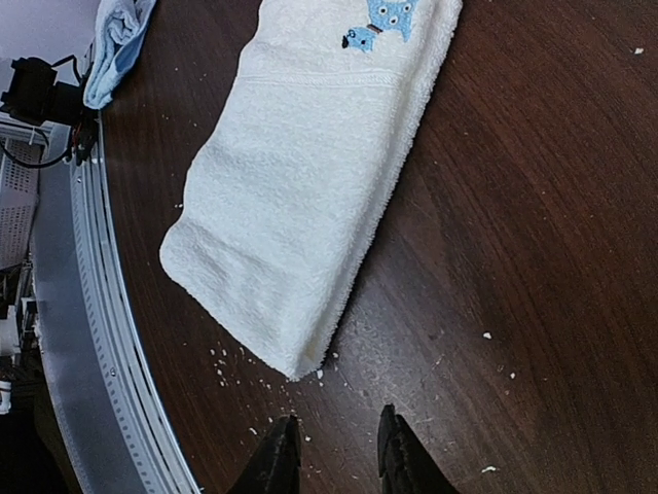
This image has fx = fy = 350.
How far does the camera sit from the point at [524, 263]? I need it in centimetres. 13.1 cm
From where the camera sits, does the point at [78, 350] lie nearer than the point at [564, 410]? no
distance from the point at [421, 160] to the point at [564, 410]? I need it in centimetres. 13.2 cm
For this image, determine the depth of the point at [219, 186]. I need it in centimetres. 21.0 cm
